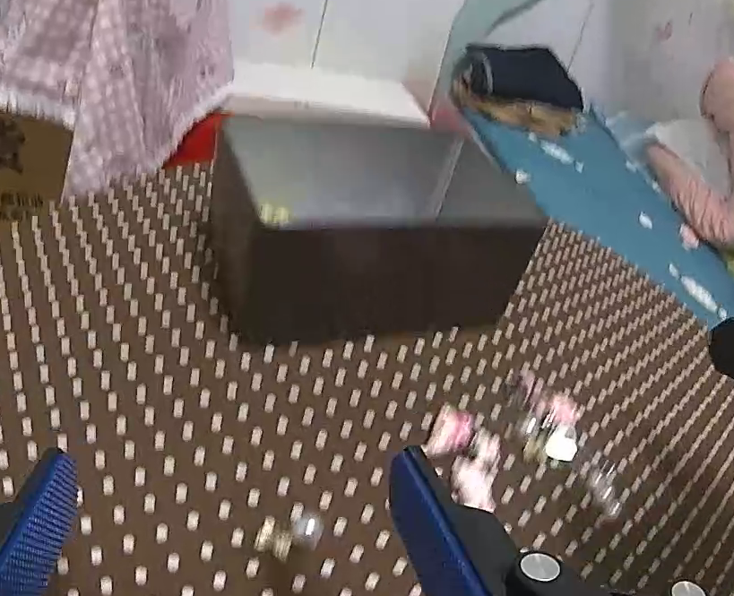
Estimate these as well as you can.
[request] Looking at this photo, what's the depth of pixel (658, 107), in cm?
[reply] 172.2 centimetres.
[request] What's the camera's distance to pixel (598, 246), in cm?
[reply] 41.0 centimetres.
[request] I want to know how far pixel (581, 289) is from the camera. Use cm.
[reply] 35.6 centimetres.
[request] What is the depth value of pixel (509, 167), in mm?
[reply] 1219 millimetres.
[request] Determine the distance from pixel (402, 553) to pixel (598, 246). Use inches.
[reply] 12.1 inches.
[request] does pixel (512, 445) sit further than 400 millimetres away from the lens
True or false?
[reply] False.
